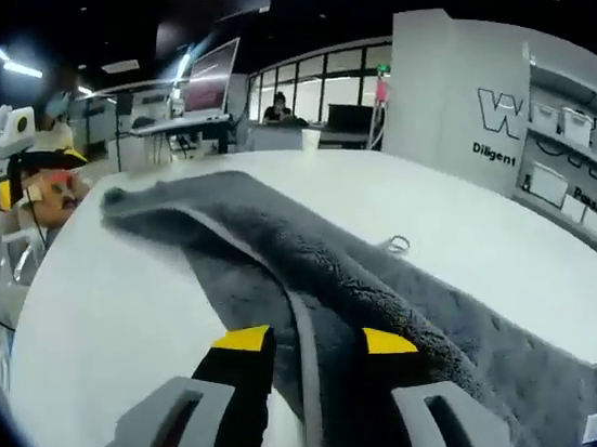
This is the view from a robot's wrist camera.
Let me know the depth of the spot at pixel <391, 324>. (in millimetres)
116 millimetres
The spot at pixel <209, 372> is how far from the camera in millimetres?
67 millimetres
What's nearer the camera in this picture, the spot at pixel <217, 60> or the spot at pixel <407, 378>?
the spot at pixel <407, 378>
